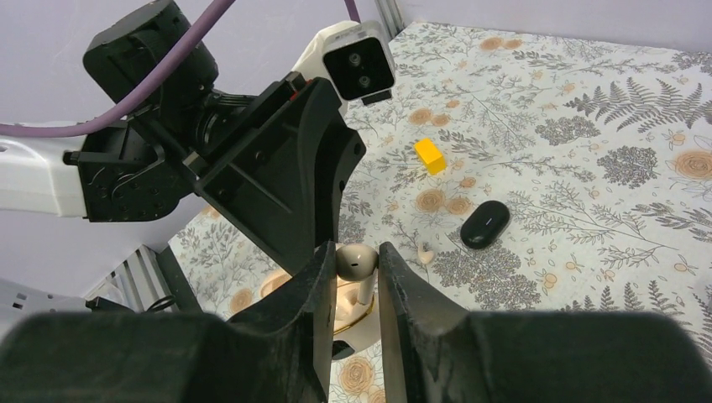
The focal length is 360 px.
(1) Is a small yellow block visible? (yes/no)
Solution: Yes
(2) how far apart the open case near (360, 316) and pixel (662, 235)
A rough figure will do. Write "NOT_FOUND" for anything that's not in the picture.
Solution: About 354 millimetres
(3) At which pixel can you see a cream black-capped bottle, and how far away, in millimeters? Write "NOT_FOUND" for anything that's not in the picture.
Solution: NOT_FOUND
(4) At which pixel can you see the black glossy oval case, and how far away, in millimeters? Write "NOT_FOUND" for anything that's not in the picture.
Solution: (485, 225), 412 millimetres
